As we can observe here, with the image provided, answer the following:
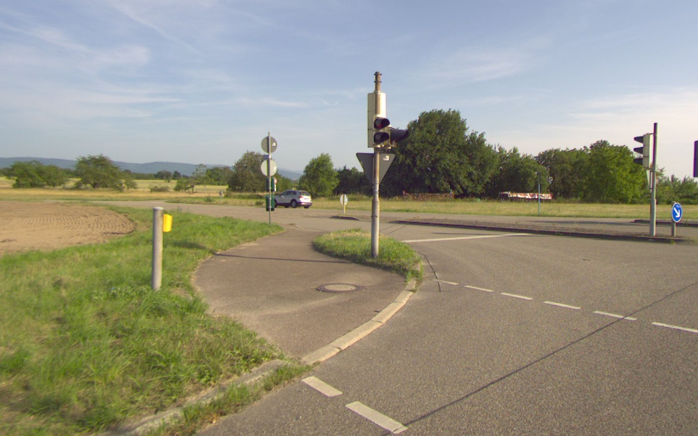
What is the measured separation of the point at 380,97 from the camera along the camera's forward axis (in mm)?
9426

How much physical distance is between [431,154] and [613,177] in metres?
27.5

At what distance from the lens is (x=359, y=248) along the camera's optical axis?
1017 cm

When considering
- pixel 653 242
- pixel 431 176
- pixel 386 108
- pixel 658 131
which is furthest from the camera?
pixel 431 176

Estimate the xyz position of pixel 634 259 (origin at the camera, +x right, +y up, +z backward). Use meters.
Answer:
(6.46, -0.90, -10.23)

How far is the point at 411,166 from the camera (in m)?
74.8

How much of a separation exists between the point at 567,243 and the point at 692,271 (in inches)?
189

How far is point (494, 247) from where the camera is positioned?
1251cm

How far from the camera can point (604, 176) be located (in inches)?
2644

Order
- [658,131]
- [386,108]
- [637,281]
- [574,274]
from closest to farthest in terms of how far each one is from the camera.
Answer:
[637,281] < [574,274] < [386,108] < [658,131]

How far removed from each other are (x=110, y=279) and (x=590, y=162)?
7508cm

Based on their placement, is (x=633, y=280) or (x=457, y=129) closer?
(x=633, y=280)

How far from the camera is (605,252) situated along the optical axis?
36.9 ft

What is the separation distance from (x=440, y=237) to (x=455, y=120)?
2617 inches

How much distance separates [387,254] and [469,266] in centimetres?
168

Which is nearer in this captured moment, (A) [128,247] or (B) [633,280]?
(B) [633,280]

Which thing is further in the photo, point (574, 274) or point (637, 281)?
point (574, 274)

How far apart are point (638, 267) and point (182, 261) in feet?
29.2

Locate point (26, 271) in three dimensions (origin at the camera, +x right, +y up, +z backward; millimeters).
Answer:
(-4611, -725, -6983)

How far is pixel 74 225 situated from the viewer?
71.8ft

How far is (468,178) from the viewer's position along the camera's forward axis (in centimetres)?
7662

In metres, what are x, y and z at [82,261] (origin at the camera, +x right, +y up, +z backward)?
(-4.52, -0.70, -8.23)

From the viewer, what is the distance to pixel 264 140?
675 inches
